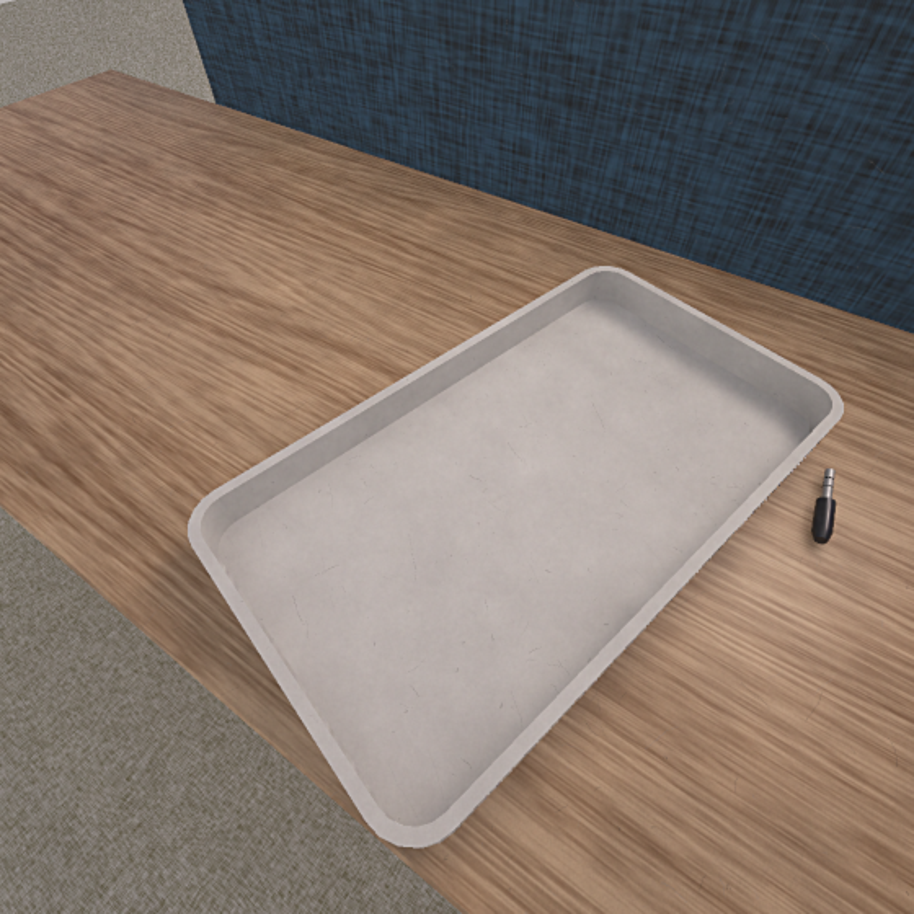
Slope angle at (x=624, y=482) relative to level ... 0 deg
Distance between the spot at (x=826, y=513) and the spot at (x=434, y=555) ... 260 millimetres
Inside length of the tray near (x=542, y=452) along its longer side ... 393 millimetres
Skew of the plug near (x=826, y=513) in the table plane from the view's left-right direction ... 62 deg
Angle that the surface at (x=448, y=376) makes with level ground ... 89 deg
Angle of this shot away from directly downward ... 37 deg
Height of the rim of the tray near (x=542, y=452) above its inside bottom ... 30 millimetres
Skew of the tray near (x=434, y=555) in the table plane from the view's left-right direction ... 41 deg
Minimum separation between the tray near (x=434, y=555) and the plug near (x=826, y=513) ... 15 millimetres
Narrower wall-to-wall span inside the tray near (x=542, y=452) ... 216 millimetres
